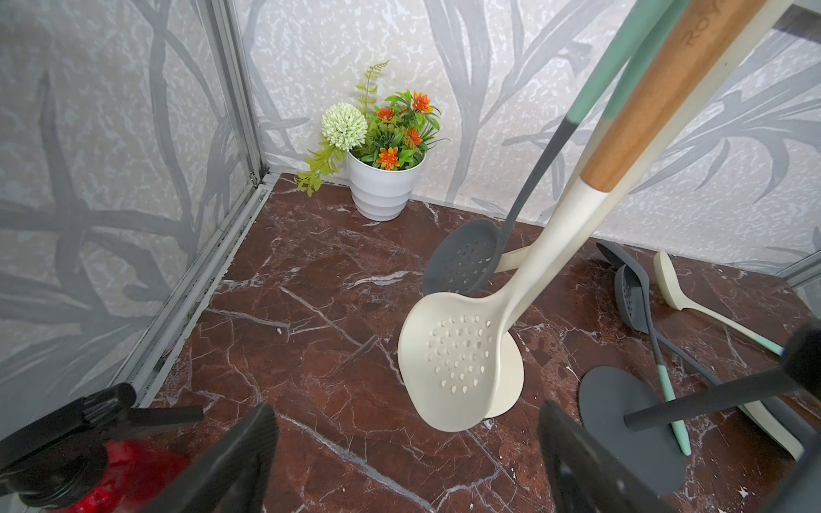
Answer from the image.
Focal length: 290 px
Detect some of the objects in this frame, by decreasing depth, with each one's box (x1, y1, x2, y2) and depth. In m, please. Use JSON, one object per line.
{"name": "gray spatula", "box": [597, 242, 691, 455], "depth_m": 0.470}
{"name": "potted artificial plant", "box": [297, 62, 440, 221], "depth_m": 0.419}
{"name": "dark gray utensil stand", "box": [579, 326, 821, 495], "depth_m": 0.384}
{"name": "cream slotted spoon", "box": [398, 0, 764, 431], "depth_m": 0.268}

